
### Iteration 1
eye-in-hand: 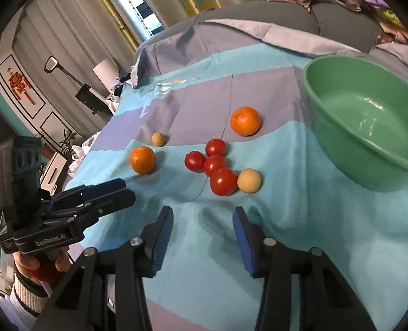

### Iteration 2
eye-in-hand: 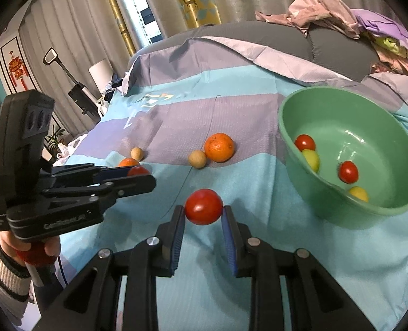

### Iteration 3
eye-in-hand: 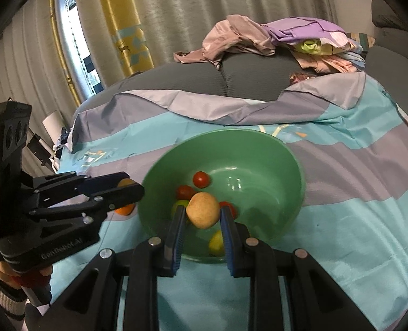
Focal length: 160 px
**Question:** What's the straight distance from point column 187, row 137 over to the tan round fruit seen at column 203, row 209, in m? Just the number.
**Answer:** 0.343

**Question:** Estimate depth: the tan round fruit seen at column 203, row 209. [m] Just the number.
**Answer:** 0.107

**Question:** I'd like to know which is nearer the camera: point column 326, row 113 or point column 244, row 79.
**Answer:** point column 326, row 113

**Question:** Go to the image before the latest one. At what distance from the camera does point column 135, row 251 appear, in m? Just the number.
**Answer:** 0.067

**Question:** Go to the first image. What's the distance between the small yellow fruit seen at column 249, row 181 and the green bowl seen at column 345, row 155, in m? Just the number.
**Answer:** 0.101

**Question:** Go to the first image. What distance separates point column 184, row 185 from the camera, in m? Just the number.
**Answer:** 0.217

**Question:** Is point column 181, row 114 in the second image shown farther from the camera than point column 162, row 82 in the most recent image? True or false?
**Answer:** false

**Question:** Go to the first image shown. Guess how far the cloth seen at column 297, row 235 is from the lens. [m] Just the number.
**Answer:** 0.104

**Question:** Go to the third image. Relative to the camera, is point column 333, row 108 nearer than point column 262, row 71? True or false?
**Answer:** true

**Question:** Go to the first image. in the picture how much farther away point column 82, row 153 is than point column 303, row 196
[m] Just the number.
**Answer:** 0.676

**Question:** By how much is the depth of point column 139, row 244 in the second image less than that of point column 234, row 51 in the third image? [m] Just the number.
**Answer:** 0.389

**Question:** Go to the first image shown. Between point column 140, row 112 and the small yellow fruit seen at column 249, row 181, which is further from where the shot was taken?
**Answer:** point column 140, row 112

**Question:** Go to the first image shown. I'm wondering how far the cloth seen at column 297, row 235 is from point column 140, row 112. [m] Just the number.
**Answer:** 0.469

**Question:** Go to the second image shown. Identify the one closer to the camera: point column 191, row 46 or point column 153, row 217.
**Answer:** point column 153, row 217

